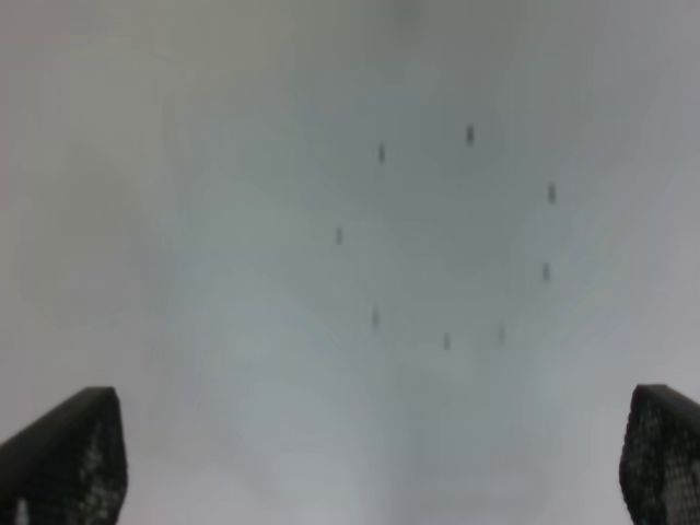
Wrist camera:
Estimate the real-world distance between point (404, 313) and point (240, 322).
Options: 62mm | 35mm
62mm
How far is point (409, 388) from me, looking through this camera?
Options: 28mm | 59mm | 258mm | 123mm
258mm
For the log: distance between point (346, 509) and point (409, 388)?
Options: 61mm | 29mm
61mm
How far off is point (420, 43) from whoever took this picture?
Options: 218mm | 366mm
218mm
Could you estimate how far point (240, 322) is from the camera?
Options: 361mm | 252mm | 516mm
252mm
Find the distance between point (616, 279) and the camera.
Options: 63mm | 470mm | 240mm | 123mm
240mm
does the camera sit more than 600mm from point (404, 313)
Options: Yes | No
No
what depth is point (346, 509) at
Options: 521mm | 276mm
276mm
